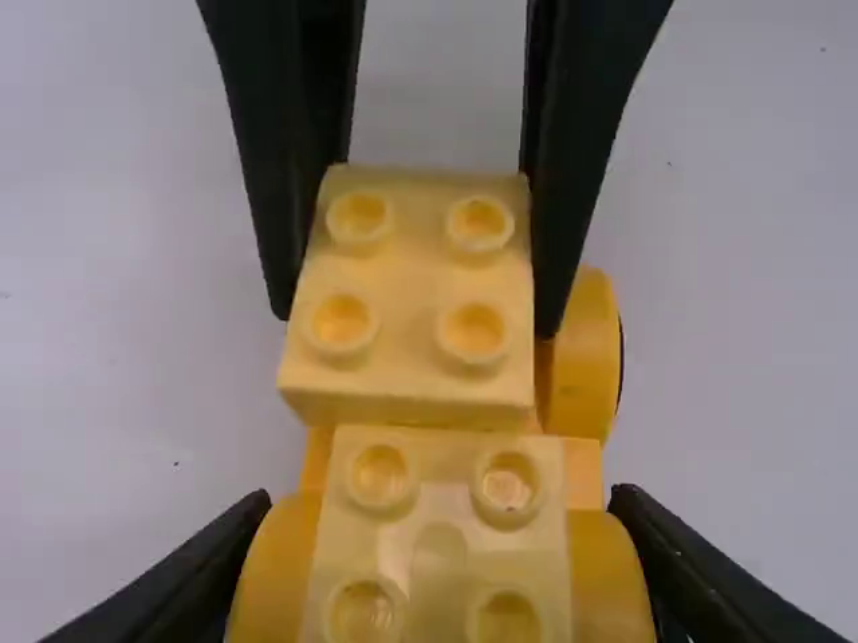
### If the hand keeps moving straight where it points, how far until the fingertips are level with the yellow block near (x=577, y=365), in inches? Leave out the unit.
0.3

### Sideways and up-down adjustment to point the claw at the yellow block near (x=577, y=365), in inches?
right: 0.9, then up: 1.1

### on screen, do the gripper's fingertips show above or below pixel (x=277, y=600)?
above

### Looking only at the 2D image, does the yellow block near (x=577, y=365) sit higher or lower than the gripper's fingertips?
higher

